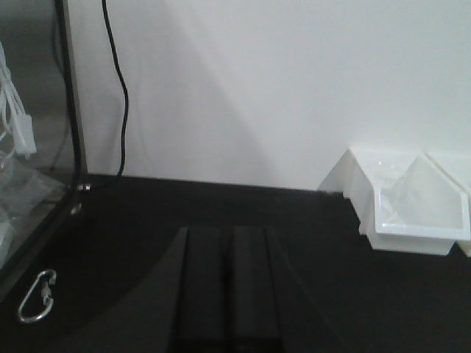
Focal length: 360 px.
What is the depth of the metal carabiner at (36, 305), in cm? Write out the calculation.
Actual size: about 8.7 cm
Endpoints: (26, 323), (56, 272)
Apparent size = sqrt((56 - 26)^2 + (323 - 272)^2) = 59 px
Depth = focal length * actual size / apparent size = 360 * 8.7 / 59 = 53.1 cm
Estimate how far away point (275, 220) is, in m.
0.71
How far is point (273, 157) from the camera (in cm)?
81.1
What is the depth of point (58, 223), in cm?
61.2
